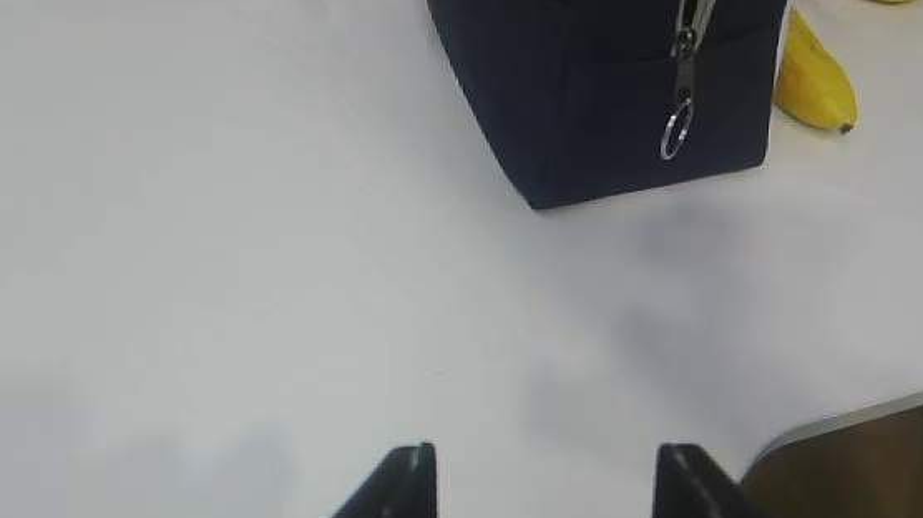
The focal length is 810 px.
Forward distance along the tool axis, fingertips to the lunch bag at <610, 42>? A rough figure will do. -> 27 cm along the approach axis.
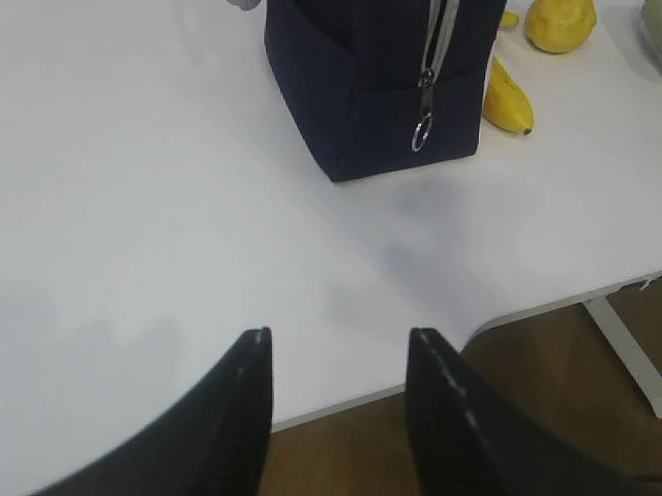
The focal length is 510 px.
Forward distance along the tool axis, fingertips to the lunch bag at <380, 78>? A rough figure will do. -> 27 cm along the approach axis.
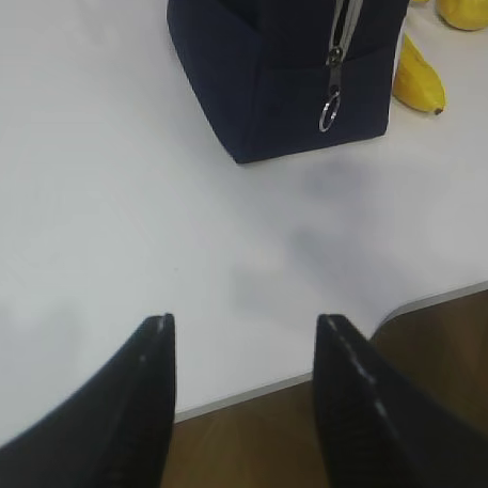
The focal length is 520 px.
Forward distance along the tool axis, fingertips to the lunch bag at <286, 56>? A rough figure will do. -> 27 cm along the approach axis.
